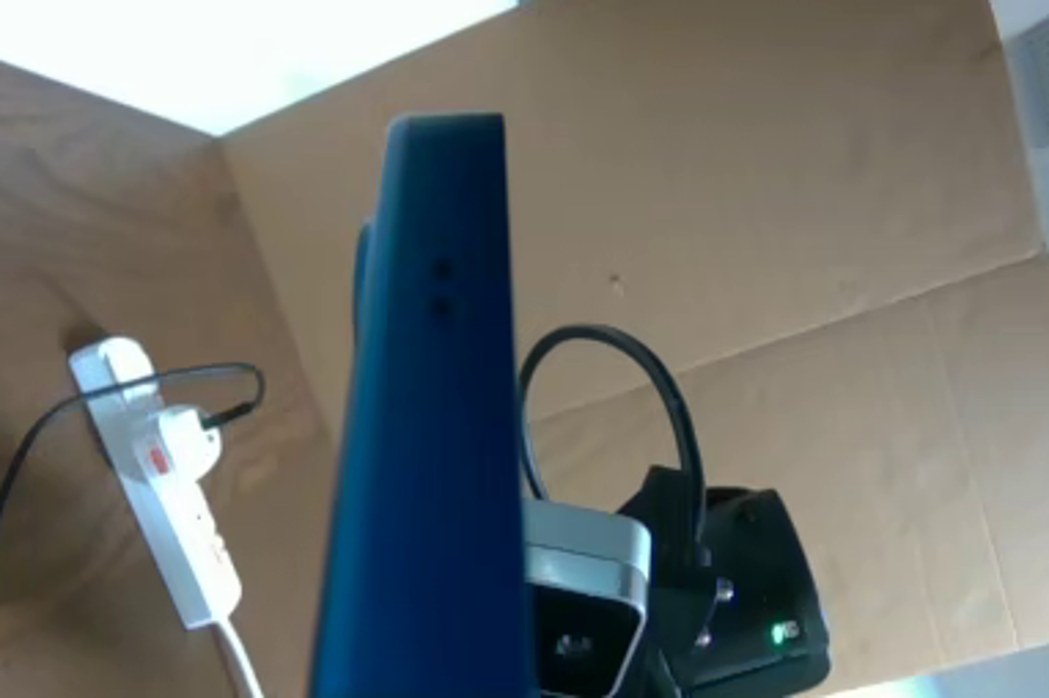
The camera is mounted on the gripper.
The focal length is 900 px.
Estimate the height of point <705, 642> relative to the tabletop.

34.2 centimeters

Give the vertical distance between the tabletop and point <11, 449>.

0.0 centimeters

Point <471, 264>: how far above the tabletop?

33.2 centimeters

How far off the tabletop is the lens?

34.2 centimeters

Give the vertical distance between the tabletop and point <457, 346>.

33.0 centimeters

